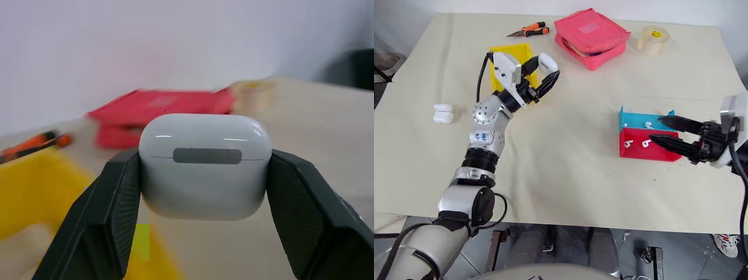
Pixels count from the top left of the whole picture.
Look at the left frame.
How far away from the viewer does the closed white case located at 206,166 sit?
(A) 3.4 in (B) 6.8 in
(A)
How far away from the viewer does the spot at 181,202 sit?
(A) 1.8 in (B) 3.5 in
(B)
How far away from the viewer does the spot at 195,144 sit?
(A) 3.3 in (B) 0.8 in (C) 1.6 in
(A)
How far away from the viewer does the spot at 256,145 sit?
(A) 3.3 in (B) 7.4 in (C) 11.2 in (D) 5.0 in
(A)
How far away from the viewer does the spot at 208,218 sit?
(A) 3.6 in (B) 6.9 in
(A)
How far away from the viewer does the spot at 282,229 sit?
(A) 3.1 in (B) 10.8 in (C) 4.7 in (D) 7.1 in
(A)
